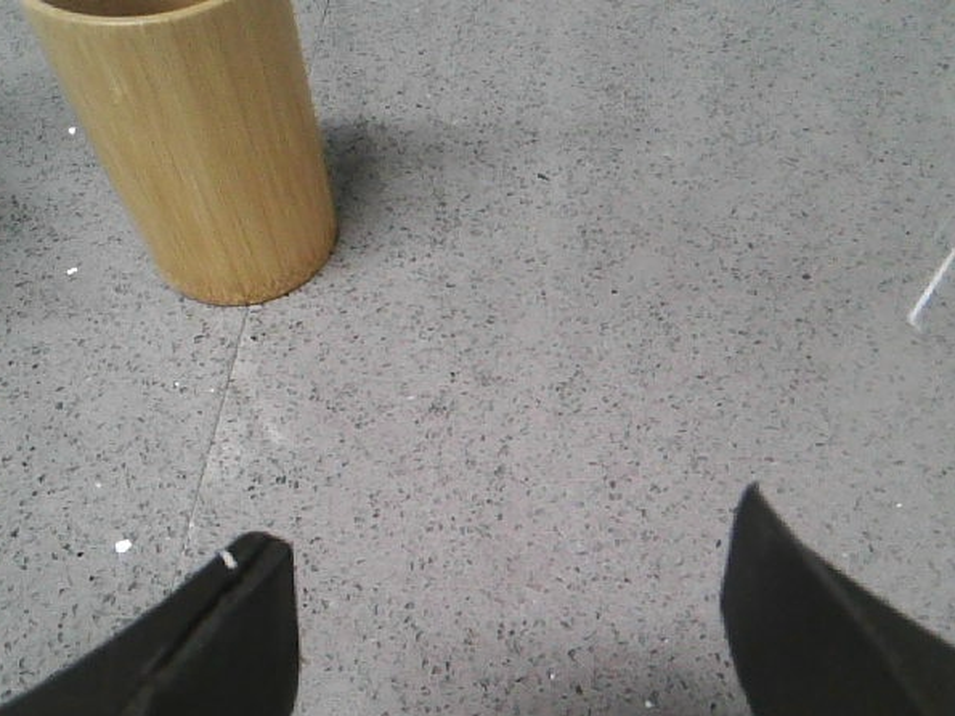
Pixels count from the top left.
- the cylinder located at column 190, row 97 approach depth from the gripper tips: 16 centimetres
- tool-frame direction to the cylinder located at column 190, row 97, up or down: up
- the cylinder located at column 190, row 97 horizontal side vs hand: left
